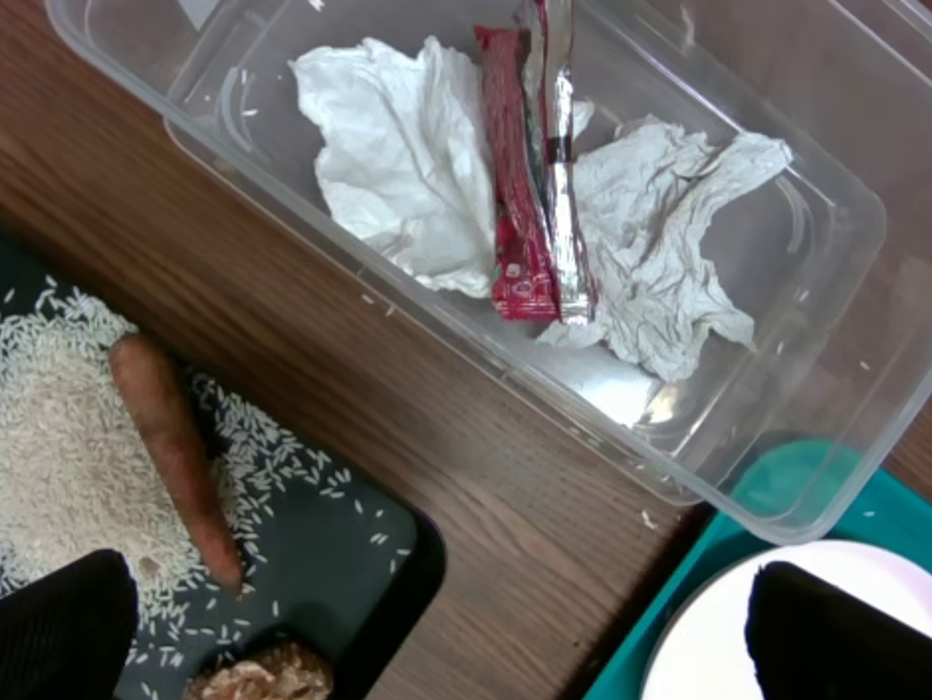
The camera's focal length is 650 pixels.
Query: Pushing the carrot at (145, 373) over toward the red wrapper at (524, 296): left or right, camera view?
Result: Right.
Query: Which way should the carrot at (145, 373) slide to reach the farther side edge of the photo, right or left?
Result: Right.
